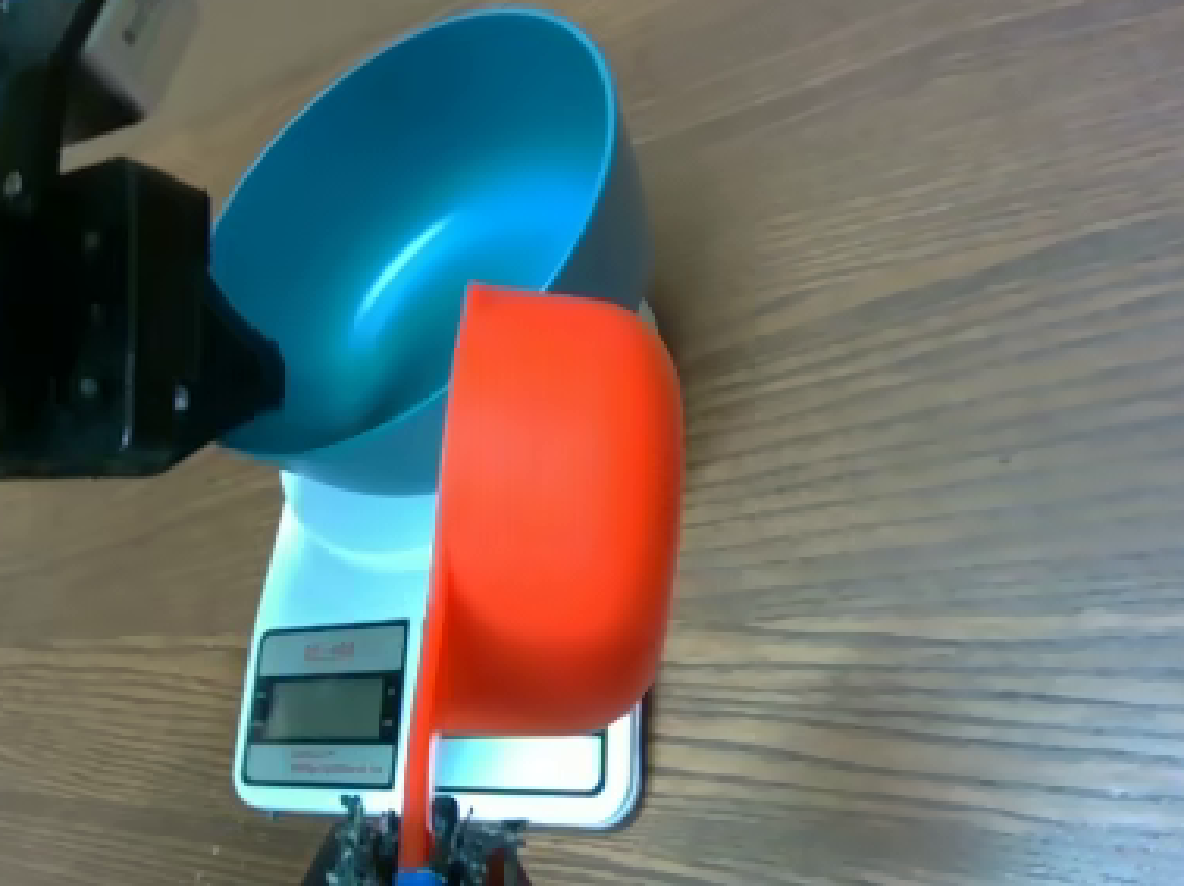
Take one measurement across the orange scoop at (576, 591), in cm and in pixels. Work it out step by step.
True span ~ 2.8 cm
Edge pixels: (433, 575), (669, 602)
Apparent span = sqrt((669 - 433)**2 + (602 - 575)**2) = 238 px
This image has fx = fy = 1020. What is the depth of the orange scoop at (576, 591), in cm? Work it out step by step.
Distance = focal length * true span / apparent span = 1020 * 2.8 / 238 = 12.0 cm
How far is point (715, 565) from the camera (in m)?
0.31
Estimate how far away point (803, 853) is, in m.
0.26
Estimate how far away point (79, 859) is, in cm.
41.1
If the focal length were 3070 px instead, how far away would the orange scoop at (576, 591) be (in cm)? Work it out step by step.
Distance = focal length * true span / apparent span = 3070 * 2.8 / 238 = 36.1 cm
